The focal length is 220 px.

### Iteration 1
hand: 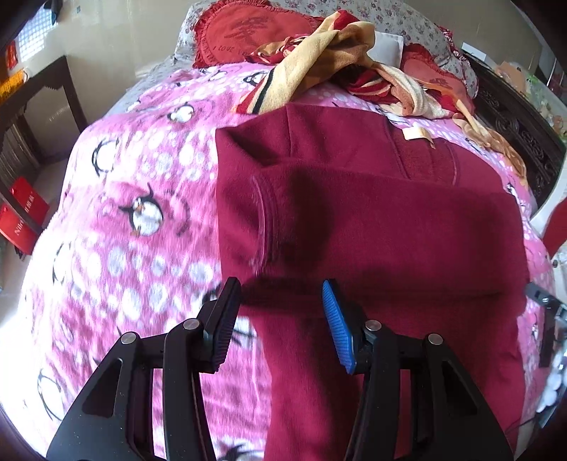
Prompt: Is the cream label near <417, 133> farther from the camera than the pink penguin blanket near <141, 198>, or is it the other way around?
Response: the cream label


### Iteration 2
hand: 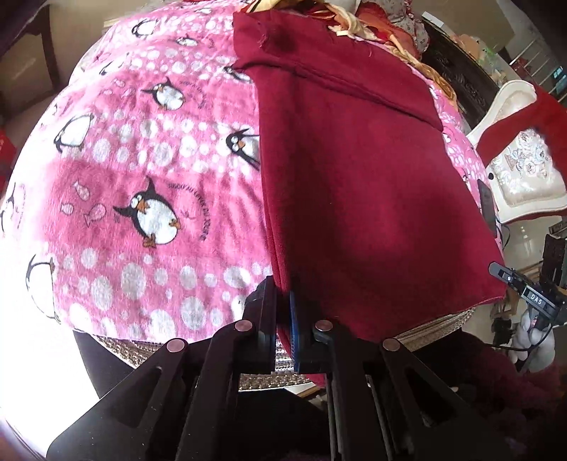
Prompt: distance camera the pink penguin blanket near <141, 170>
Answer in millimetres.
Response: around 149mm


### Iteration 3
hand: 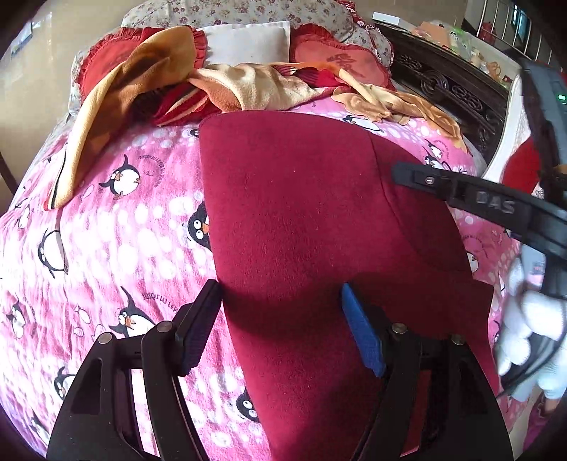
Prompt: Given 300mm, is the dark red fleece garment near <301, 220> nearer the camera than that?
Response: yep

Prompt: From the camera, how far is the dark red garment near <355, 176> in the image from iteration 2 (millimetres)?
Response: around 214mm

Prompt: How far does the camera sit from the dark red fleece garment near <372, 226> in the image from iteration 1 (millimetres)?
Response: around 162mm

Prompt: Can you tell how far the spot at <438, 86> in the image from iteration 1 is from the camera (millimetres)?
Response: around 311mm

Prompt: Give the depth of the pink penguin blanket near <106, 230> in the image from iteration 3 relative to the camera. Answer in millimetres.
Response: around 142mm

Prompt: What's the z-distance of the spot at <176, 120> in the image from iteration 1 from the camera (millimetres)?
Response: around 202mm

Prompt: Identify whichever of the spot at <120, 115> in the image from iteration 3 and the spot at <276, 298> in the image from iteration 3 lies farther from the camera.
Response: the spot at <120, 115> in the image from iteration 3

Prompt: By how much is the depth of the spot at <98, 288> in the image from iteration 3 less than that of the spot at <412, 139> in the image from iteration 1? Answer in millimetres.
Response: 68mm

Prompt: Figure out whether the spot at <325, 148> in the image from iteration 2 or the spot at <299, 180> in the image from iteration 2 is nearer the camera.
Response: the spot at <299, 180> in the image from iteration 2

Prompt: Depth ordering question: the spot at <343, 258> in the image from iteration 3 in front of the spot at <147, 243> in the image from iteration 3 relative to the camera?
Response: yep

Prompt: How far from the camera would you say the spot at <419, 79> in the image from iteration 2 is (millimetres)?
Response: around 316mm

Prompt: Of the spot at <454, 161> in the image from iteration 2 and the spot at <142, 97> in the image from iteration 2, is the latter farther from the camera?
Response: nope

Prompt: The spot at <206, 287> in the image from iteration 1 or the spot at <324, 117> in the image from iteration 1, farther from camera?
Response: the spot at <324, 117> in the image from iteration 1

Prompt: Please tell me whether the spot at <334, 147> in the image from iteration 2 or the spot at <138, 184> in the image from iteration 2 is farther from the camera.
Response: the spot at <334, 147> in the image from iteration 2

